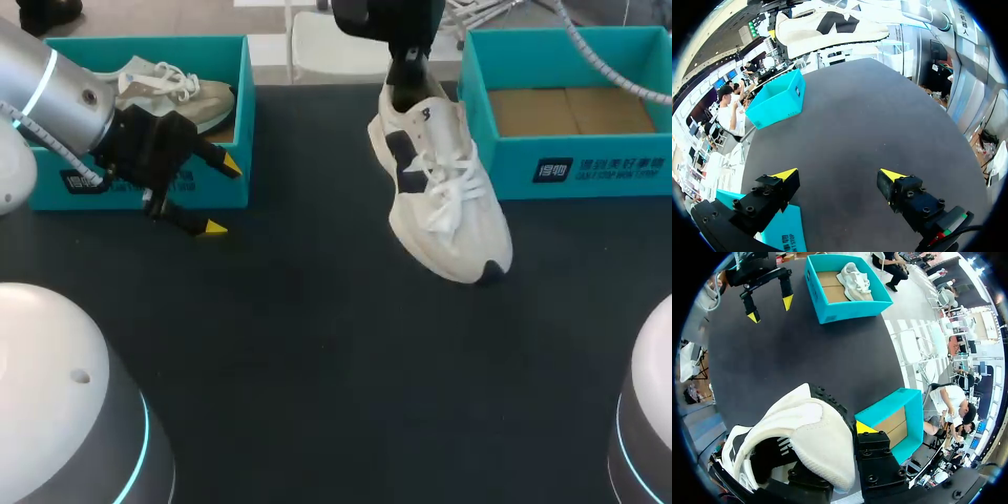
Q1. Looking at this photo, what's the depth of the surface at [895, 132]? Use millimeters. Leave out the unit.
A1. 330

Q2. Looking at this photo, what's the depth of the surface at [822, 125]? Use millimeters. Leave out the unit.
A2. 426

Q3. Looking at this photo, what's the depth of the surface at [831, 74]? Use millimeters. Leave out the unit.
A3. 763

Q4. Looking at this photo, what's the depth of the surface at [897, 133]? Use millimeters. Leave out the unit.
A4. 327

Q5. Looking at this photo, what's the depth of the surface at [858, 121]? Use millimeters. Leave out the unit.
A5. 399

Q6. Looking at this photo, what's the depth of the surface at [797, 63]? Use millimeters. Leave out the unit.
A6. 2122

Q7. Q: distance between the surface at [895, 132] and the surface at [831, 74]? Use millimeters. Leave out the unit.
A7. 645

